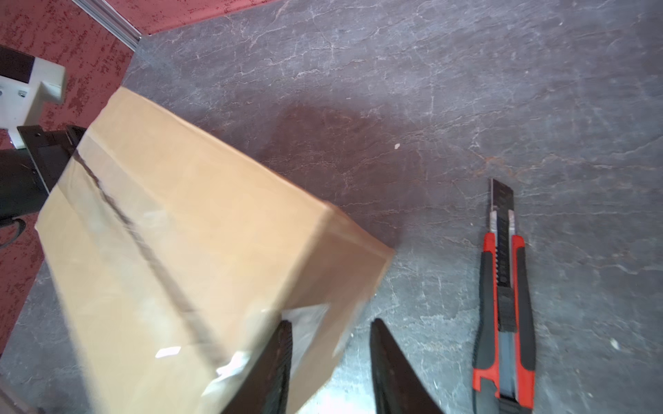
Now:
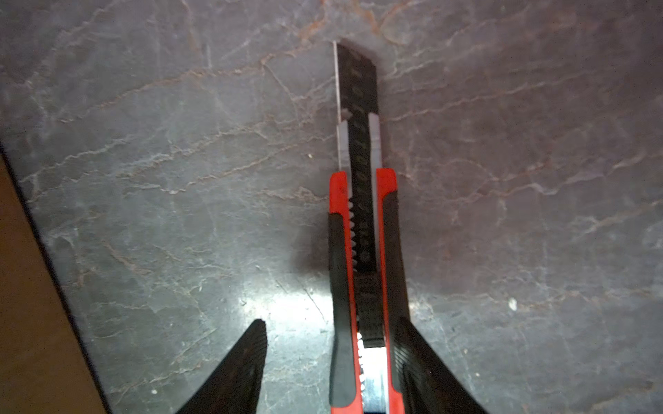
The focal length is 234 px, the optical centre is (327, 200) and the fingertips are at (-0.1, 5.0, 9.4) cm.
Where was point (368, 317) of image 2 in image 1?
[506, 311]
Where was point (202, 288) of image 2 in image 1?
[397, 279]
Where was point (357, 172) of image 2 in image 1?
[500, 235]
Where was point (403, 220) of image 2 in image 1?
[527, 268]
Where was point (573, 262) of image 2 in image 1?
[660, 324]
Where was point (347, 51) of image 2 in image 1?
[497, 182]
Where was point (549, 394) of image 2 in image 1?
out of view
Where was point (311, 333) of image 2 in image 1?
[460, 324]
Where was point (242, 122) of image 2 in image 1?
[437, 203]
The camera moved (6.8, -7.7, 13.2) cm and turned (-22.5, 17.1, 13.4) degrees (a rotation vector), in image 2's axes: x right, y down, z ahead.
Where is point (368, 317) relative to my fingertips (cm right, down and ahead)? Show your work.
Same point in image 1: (506, 311)
Lens distortion: small
Corrected for the turn = (506, 311) rotated by (22.5, -17.1, -13.4) degrees = (413, 176)
Shift in y = 176 − 317 = -141 px
Pixels from centre = 176 − 200 = -24 px
Depth = (focal length × move down − pixels from centre × move ahead) ÷ shift = (234 × (-7.7) − (-24) × 13.2) ÷ (-141) = (-1801.8 − (-316.8)) ÷ (-141) = -1485 ÷ (-141) = 10.5 cm
Right of the camera ≈ 1.8 cm
Down from the camera ≈ 4.9 cm
From the fingertips = (right, down, depth) − fingertips = (1.8, 4.9, 10.5) − (-0.1, 5.0, 9.4) = (1.9, -0.1, 1.1) cm
Between the fingers? maybe
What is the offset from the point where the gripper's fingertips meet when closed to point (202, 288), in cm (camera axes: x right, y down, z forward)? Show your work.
Same point in image 1: (397, 279)
Lens distortion: small
Corrected for the turn = (397, 279) rotated by (22.5, -17.1, -13.4) degrees = (328, 174)
Shift in x = 328 − 202 = 126 px
Pixels from centre = 328 − 327 = 1 px
Depth = (focal length × move right − pixels from centre × move ahead) ÷ shift = (234 × 6.8 − 1 × 13.2) ÷ 126 = (1591.2 − 13.2) ÷ 126 = 1578 ÷ 126 = 12.5 cm
Right of the camera ≈ -6.7 cm
Down from the camera ≈ 4.4 cm
From the fingertips = (right, down, depth) − fingertips = (-6.7, 4.4, 12.5) − (-0.1, 5.0, 9.4) = (-6.6, -0.6, 3.1) cm
Between the fingers? no
